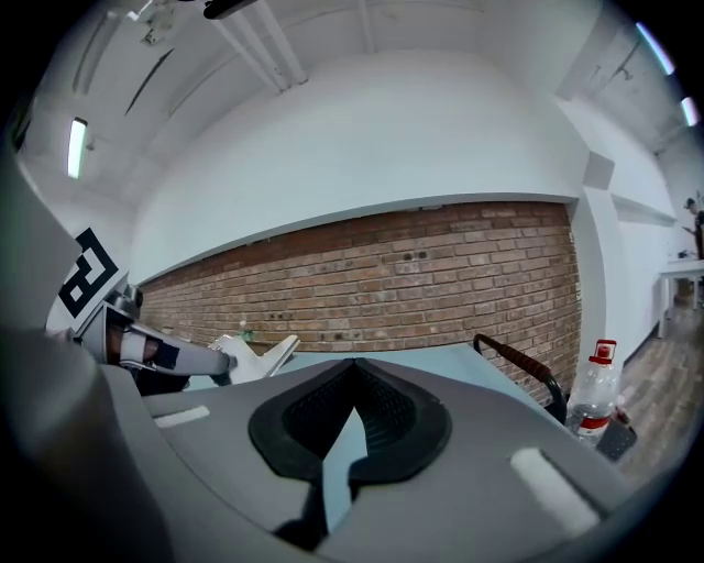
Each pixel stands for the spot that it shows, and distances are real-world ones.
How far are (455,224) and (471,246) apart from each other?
0.128 m

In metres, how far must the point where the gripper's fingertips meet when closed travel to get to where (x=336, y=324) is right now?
0.721

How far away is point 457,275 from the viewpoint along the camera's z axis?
2.270 ft

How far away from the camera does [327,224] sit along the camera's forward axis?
839mm

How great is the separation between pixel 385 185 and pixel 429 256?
374 mm

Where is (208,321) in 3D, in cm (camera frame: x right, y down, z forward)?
(-113.1, 33.3, 102.7)

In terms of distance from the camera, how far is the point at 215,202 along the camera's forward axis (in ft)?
2.919

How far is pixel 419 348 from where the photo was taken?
2.323ft

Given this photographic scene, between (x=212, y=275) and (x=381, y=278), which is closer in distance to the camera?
(x=381, y=278)

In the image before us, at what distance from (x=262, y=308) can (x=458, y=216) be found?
3.835 ft

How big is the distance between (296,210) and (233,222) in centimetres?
44.8

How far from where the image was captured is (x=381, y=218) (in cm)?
78.0

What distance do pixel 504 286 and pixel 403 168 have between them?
2.374 feet

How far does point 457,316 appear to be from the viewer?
2.236 feet

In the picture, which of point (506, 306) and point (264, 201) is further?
point (264, 201)

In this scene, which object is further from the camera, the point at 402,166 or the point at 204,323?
the point at 204,323

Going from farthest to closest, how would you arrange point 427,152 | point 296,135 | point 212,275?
point 212,275 > point 296,135 > point 427,152

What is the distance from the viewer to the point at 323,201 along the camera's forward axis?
2.316 ft

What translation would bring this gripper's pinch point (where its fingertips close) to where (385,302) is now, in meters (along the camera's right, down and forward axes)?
(0.153, 0.058, 0.649)

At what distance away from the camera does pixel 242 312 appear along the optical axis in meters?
0.939

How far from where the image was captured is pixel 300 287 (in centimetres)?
85.3

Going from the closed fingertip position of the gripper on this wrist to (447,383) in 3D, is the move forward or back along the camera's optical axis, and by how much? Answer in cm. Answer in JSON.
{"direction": "back", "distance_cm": 3.8}

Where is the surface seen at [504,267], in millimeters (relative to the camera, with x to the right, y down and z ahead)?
(724, -54, 638)

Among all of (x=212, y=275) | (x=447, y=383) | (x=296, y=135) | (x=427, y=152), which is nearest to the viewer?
(x=447, y=383)

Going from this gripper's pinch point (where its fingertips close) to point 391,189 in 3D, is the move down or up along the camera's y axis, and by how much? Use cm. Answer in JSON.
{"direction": "up", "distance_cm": 43.0}

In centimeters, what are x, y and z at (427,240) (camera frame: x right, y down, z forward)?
(34.3, -18.1, 72.9)

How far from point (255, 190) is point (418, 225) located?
0.904 metres
